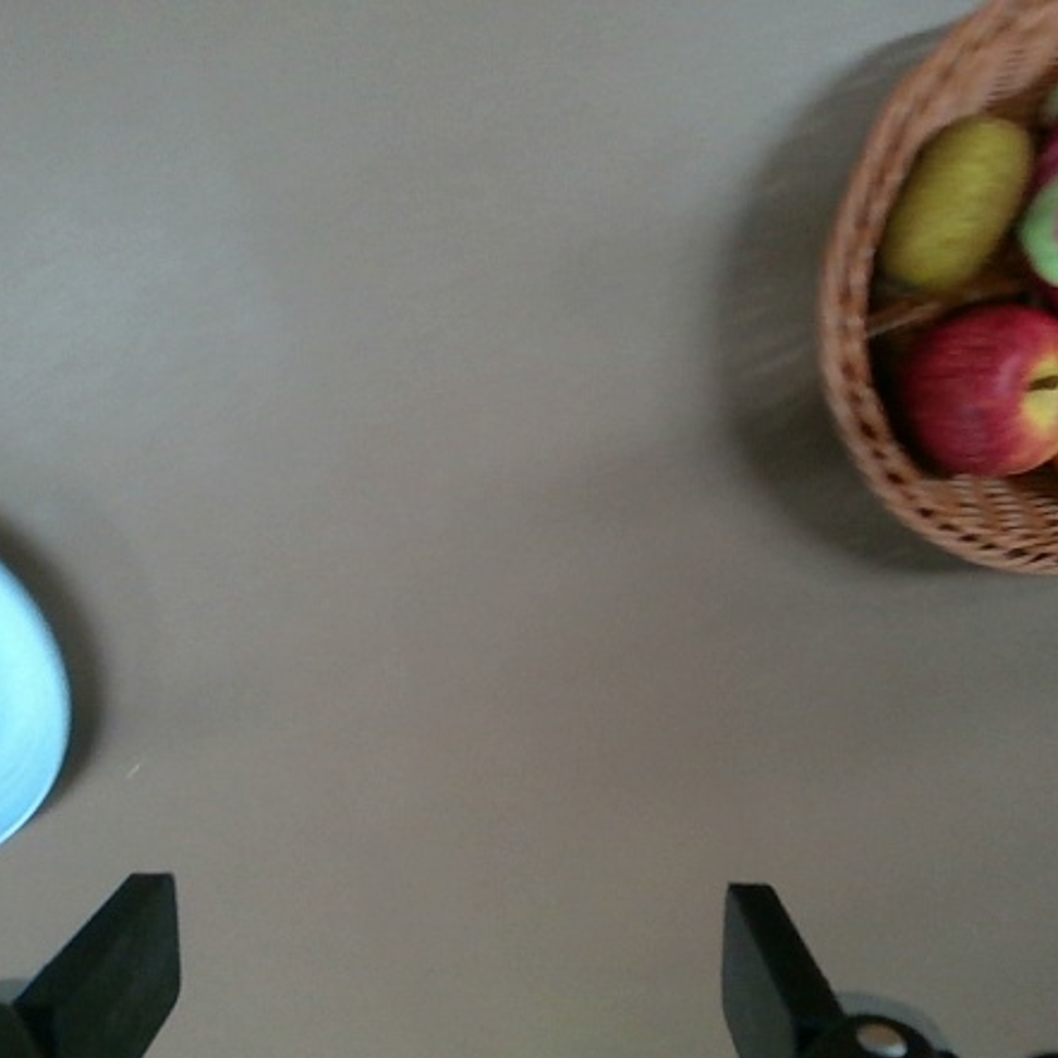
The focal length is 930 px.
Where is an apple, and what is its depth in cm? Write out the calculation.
Position in the image: (994, 384)
Opposite edges: (993, 305), (993, 475)
Apparent span = 475 - 305 = 170 px
True span: about 6.8 cm
Distance = focal length * true span / apparent span = 930 * 6.8 / 170 = 37.2 cm
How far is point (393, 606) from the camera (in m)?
0.458
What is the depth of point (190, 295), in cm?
40.8
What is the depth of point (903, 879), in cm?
52.6
